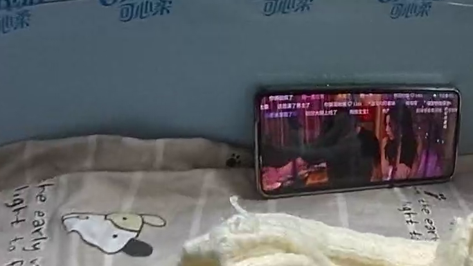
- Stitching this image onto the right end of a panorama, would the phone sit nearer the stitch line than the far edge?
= no
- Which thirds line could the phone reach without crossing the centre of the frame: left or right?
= right
